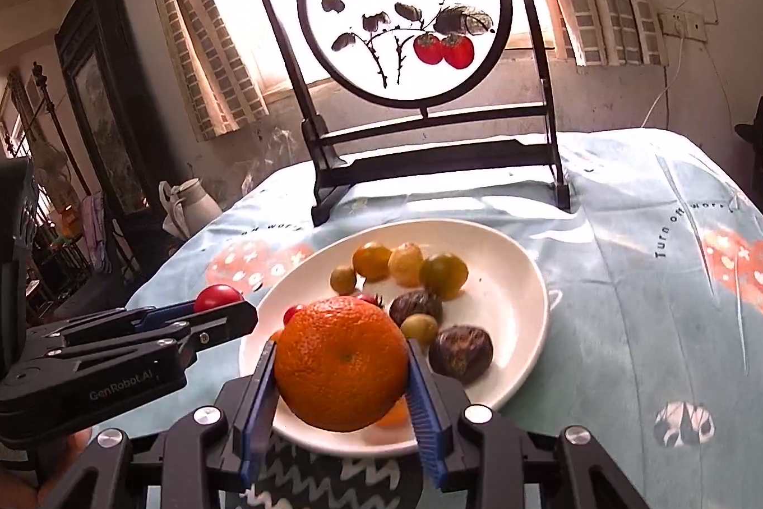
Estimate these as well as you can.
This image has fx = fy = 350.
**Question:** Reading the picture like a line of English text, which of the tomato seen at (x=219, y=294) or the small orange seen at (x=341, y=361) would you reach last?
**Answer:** the small orange

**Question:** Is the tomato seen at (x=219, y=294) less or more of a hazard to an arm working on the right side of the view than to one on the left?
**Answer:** less

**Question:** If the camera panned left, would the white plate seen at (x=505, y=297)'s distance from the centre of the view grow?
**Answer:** yes

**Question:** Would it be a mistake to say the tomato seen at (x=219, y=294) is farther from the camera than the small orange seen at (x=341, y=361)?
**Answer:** no

